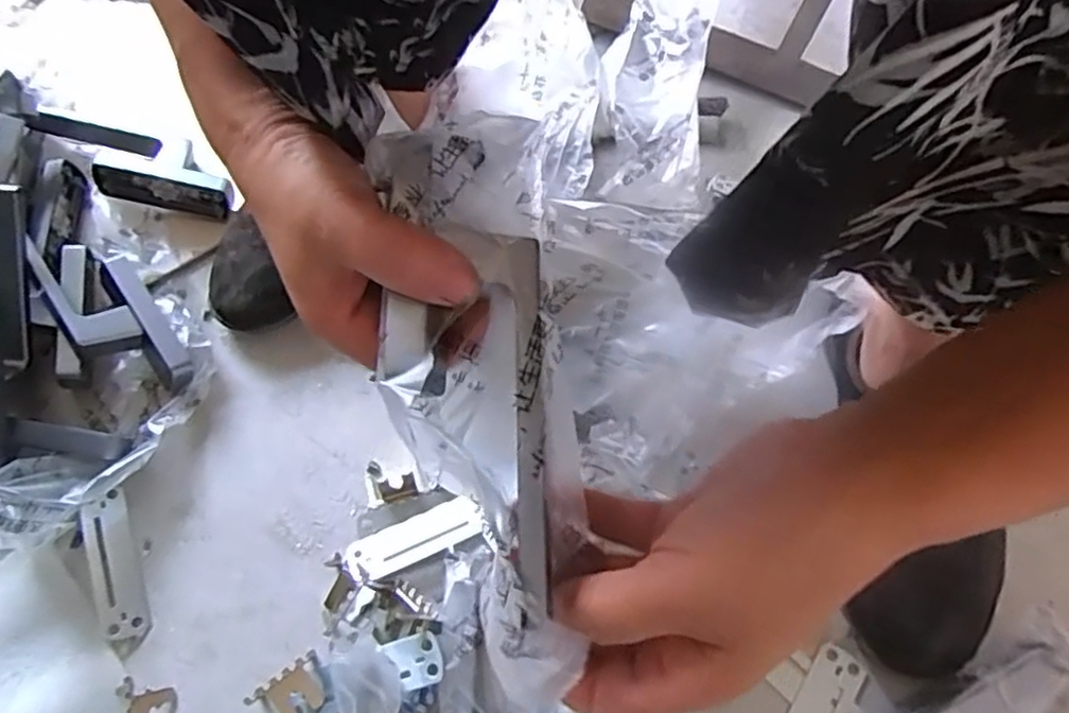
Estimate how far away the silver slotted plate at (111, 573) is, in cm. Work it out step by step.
Opposite edges: (101, 496), (130, 653)
Actual size ≈ 9.9 cm
Size in pixels = √((130 - 101)² + (653 - 496)²) = 160 px
Focal length ≈ 710 px
Depth = focal length × actual size / size in pixels = 710 × 9.9 / 160 = 43.9 cm
